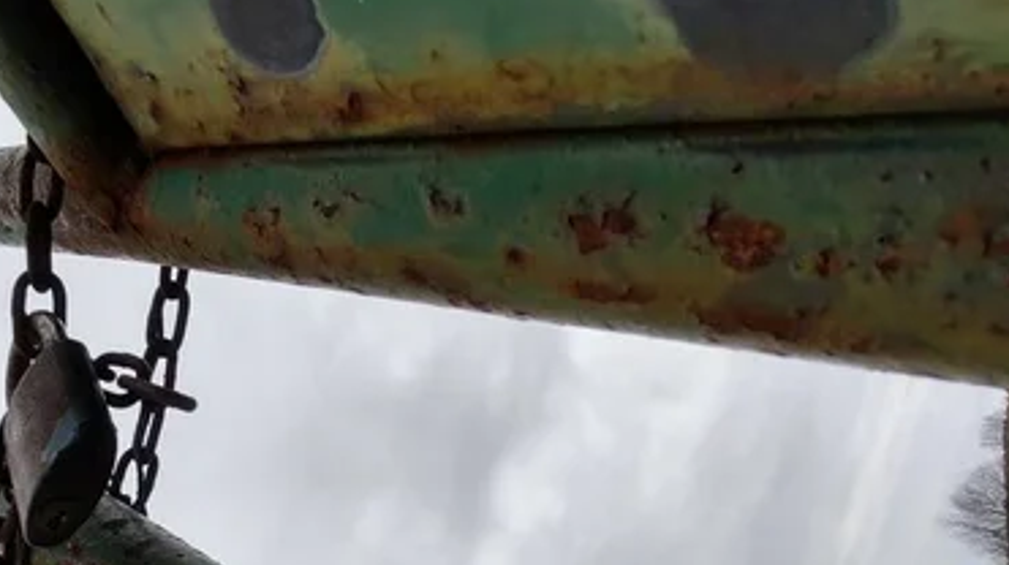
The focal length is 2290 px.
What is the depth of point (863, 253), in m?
0.58
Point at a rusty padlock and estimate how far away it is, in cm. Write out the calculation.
Pixel: (55, 433)
Endpoints: (50, 313), (58, 544)
Size in the image = √((58 − 50)² + (544 − 313)²) = 231 px
Real size ≈ 8.9 cm
Depth = focal length × real size / size in the image = 2290 × 8.9 / 231 = 88.2 cm
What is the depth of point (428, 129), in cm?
66.5
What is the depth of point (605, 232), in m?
0.62
